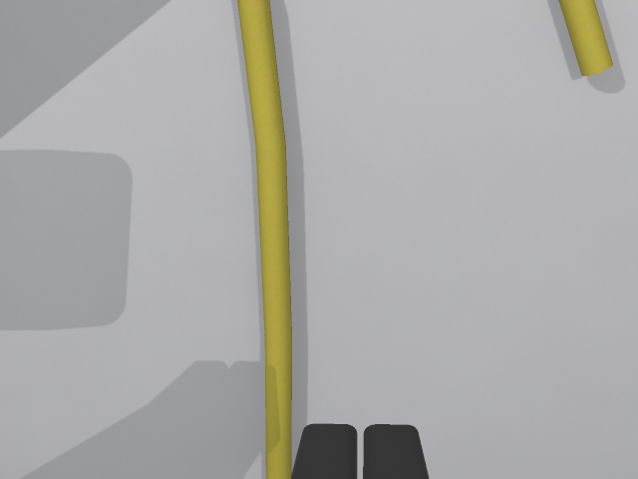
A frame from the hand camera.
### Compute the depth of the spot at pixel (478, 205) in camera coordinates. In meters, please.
0.186 m.

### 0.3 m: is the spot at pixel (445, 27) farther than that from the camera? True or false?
False.

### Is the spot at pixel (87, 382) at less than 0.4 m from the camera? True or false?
True.

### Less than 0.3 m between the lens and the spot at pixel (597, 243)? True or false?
True.

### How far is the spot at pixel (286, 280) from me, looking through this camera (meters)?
0.191 m.

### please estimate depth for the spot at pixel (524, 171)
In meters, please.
0.182 m.

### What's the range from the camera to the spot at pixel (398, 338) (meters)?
0.200 m.

